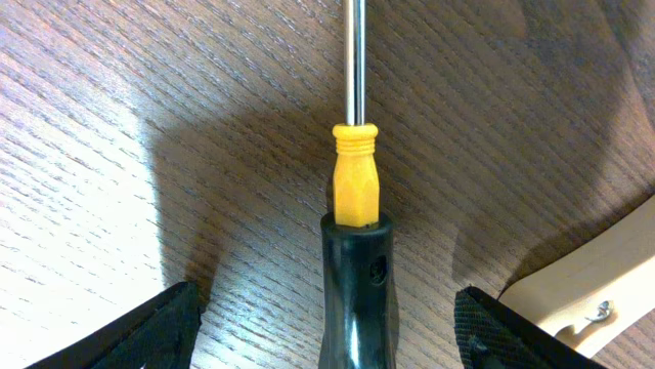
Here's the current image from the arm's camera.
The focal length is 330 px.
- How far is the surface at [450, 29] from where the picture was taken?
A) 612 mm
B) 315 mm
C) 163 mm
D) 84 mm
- D
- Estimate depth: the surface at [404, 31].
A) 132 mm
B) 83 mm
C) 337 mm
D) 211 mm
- B
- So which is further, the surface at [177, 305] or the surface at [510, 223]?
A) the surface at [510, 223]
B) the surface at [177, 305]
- A
